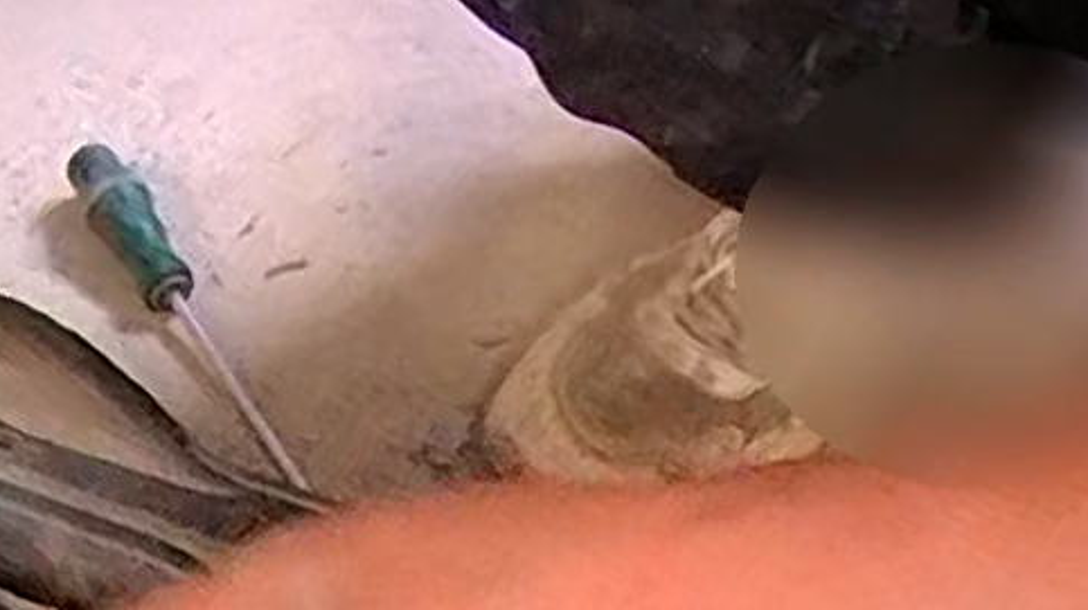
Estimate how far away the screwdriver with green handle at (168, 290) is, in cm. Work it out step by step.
Endpoints: (102, 143), (284, 479)
True size ≈ 16.8 cm
Apparent size = √((284 - 102)² + (479 - 143)²) = 382 px
Focal length ≈ 1310 px
Distance from the camera = focal length × true size / apparent size = 1310 × 16.8 / 382 = 57.6 cm
